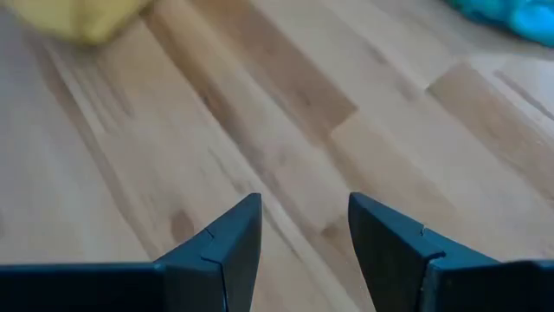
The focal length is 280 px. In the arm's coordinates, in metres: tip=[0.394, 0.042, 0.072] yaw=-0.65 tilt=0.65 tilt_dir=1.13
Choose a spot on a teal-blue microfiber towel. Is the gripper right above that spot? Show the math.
Teal-blue microfiber towel: at (524, 16)
Going straight down, the gripper lands at: (318, 217)
Gap right in the picture ≈ 0.145 m
Gap up in the picture ≈ 0.132 m
Picture right, in the arm's axes = (cos(yaw), sin(yaw)) = (cos(-0.65), sin(-0.65)) = (0.796, -0.605)
Picture up, in the arm's axes = (-sin(yaw), cos(yaw)) = (0.605, 0.796)
Move = gap right × picture right + gap up × picture up = 0.145 × (0.796, -0.605) + 0.132 × (0.605, 0.796) = (0.195, 0.017) m
Target = tip + move = (0.394, 0.042) + (0.195, 0.017) = (0.589, 0.059) m
Length of the move = √(0.195² + 0.017²) = 0.196 m
Lined up (within 0.02 m)? 0.196 ≥ 0.02, so no
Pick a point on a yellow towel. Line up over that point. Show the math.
Yellow towel: at (83, 21)
Going straight down, the gripper lands at: (318, 217)
Gap right in the picture ≈ -0.175 m
Gap up in the picture ≈ 0.147 m
Picture right, in the arm's axes = (cos(yaw), sin(yaw)) = (cos(-0.65), sin(-0.65)) = (0.796, -0.605)
Picture up, in the arm's axes = (-sin(yaw), cos(yaw)) = (0.605, 0.796)
Move = gap right × picture right + gap up × picture up = -0.175 × (0.796, -0.605) + 0.147 × (0.605, 0.796) = (-0.050, 0.223) m
Target = tip + move = (0.394, 0.042) + (-0.050, 0.223) = (0.344, 0.265) m
Length of the move = √((-0.050)² + 0.223²) = 0.229 m
Lined up to begin with (within 0.02 m)? 0.229 ≥ 0.02, so no
